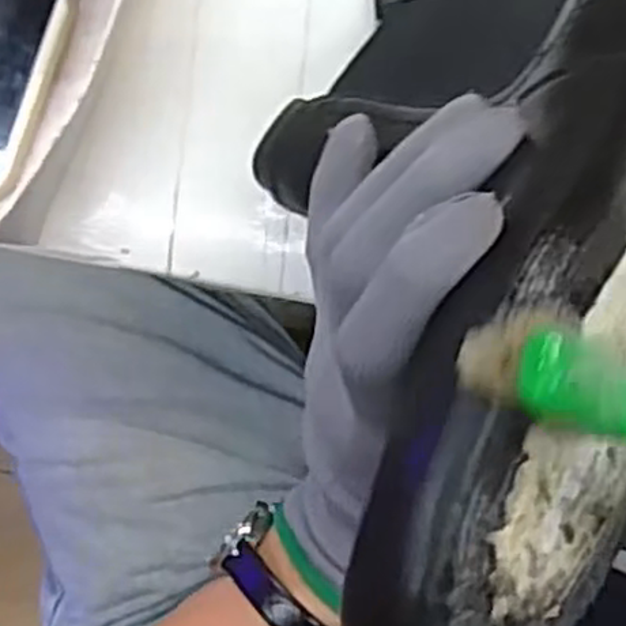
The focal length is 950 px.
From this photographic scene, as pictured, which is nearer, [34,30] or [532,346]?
[532,346]

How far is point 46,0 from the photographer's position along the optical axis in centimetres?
35.5

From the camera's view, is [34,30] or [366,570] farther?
[34,30]

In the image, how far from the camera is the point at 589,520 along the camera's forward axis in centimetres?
22.1

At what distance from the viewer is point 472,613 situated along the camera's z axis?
194 millimetres

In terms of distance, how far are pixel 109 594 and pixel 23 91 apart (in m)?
0.250

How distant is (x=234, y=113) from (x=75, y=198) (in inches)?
2.85

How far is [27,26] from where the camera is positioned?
35.8 centimetres

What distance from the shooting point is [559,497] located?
0.209 meters

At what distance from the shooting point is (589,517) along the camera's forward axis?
22.1cm

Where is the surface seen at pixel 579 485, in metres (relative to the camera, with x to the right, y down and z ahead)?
(0.058, 0.038, 0.215)

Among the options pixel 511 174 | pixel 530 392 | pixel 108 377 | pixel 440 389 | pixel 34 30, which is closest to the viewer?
pixel 530 392

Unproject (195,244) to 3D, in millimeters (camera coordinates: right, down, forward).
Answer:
(-47, -28, 377)

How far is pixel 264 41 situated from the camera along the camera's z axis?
0.372 m

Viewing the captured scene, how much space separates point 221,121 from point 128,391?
159 mm

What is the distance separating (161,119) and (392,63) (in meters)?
0.101

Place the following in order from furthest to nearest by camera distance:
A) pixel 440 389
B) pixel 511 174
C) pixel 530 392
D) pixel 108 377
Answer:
pixel 108 377
pixel 511 174
pixel 440 389
pixel 530 392

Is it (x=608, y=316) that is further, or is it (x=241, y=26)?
(x=241, y=26)

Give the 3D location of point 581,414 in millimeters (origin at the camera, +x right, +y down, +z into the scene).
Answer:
(48, 18, 177)

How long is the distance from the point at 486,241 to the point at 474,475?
0.158ft

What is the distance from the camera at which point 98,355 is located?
467 millimetres

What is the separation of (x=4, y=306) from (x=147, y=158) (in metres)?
0.155

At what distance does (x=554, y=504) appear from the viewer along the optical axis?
20.9 cm
